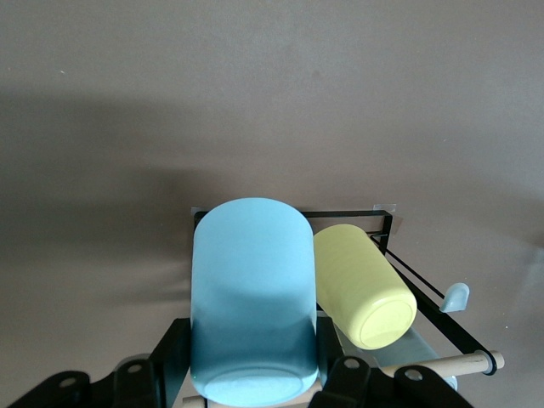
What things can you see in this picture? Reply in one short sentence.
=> A blue cup, a yellow cup, a black rack with a wooden bar and light blue pieces, and black gripper fingers against a plain grey surface.
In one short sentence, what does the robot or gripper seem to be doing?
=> It seems to be picking up a cup from a rack or putting one onto it.
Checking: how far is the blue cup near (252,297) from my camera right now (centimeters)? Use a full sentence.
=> From where the picture was taken, the blue cup near (252,297) is about 13.9 cm away.
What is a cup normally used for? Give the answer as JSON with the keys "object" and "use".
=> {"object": "cup", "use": "holding drinks"}
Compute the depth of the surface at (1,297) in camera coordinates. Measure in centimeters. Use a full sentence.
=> From the viewpoint of this photo, the surface at (1,297) is 32.0 cm away.
